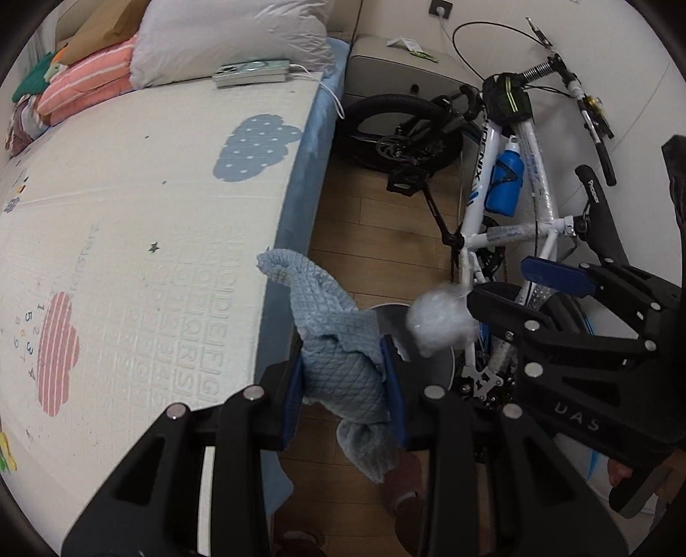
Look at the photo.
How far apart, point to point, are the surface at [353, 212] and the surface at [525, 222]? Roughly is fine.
about 574 millimetres
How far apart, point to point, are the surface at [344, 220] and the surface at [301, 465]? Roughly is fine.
about 758 millimetres
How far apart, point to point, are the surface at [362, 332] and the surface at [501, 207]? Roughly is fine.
about 525 millimetres
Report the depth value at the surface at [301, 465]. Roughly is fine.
about 546 millimetres
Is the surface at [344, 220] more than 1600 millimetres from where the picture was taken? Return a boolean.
false
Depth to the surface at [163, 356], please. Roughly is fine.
about 183 millimetres
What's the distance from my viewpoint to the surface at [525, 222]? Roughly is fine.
about 430 millimetres
